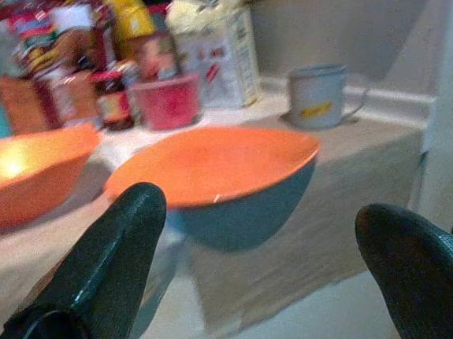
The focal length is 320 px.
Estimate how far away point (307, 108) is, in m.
0.443
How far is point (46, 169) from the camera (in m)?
0.269
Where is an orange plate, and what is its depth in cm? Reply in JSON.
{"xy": [202, 167], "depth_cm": 38.3}
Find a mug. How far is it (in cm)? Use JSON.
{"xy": [326, 86], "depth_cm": 42.5}
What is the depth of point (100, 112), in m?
0.612
